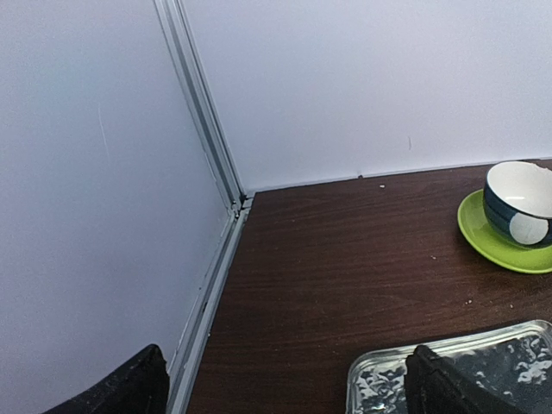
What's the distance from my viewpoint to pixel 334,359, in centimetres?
22.1 centimetres.
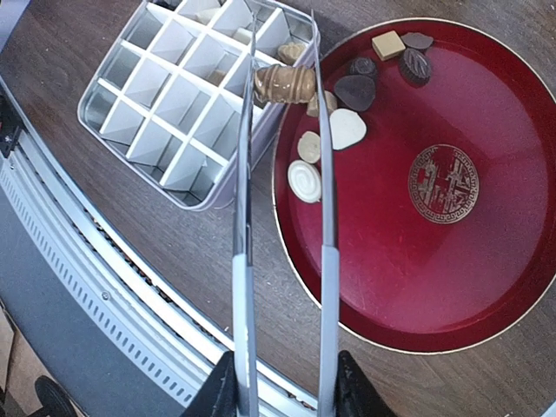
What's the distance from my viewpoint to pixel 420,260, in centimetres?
23.9 centimetres.
